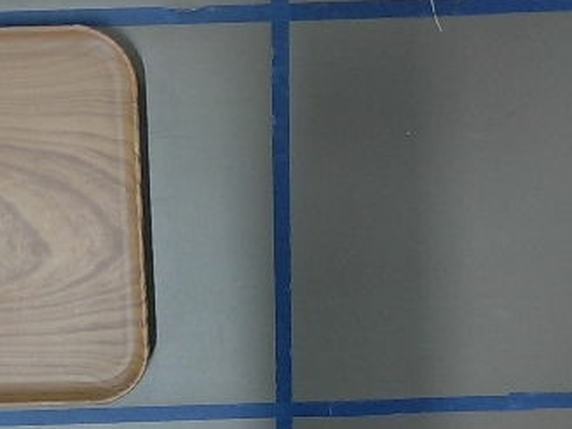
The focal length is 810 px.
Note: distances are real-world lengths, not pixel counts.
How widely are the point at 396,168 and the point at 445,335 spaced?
4.25 inches

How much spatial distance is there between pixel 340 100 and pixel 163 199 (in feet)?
0.39

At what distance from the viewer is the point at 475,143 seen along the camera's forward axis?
47.5 cm

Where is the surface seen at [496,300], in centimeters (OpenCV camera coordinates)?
(12.5, 5.2, 49.7)

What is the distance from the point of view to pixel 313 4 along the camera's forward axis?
17.75 inches

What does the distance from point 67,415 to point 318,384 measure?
156 mm

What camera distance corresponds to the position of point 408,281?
0.49 meters

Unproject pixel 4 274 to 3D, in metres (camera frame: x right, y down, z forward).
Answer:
(-0.167, 0.036, 0.467)

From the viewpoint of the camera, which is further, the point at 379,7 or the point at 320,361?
the point at 320,361

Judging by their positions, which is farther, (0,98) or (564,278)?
(564,278)

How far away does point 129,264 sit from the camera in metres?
0.47

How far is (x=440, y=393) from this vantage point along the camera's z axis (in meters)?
0.51

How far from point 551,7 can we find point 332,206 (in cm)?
16.5

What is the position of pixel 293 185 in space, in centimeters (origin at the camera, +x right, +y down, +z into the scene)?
(0.4, -1.7, 47.2)

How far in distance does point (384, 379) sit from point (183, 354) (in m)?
0.12

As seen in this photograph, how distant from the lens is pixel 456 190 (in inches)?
18.91

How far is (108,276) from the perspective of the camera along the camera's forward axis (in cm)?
47.1

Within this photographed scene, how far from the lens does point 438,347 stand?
1.643 ft

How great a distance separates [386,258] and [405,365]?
69mm

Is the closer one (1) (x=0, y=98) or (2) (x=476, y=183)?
(1) (x=0, y=98)

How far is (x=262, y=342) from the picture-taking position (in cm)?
49.1
